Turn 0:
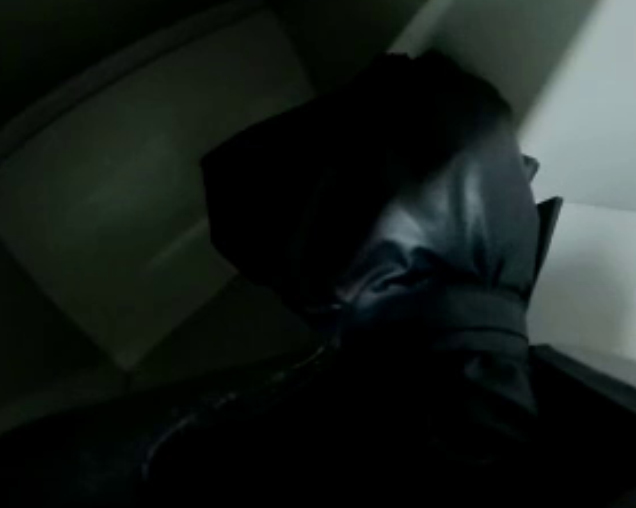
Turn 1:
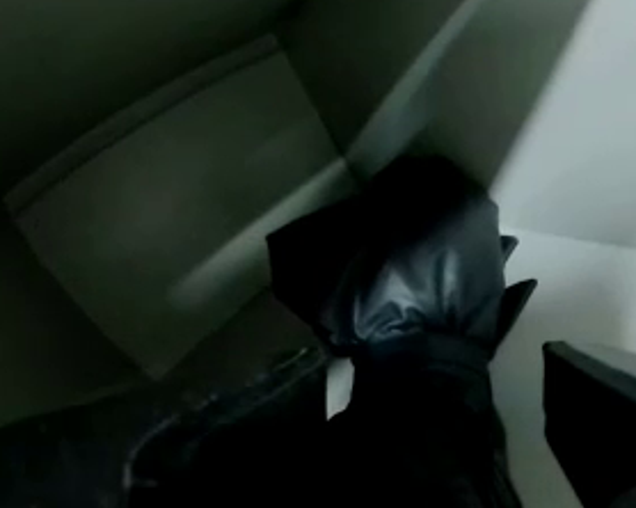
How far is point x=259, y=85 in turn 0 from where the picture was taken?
29.8 cm
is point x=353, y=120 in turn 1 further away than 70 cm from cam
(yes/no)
No
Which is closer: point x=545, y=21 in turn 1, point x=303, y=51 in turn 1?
Point x=545, y=21 in turn 1
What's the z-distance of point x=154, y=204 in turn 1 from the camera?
32.3 cm
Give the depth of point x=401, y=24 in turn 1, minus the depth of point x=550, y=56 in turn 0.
6.0 cm
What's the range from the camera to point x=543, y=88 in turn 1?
12.1 cm
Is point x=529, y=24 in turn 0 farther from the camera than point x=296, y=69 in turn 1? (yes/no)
No
